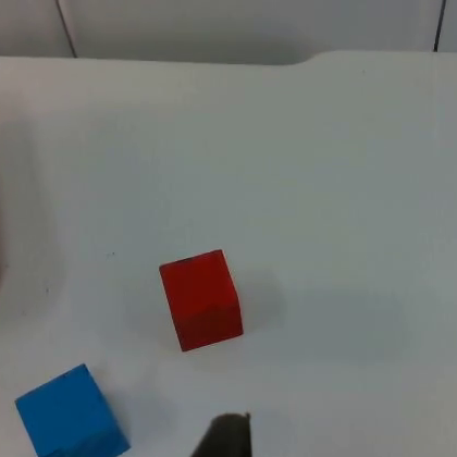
Q: What gripper opening do I need for the red cube seen at (x=200, y=299)?
a. 4.8 centimeters
b. 3.3 centimeters
c. 7.0 centimeters
A: a
Q: Work out how far the blue cube seen at (x=71, y=422) is from the camera's viewpoint.
a. 79.8 centimeters
b. 41.9 centimeters
A: b
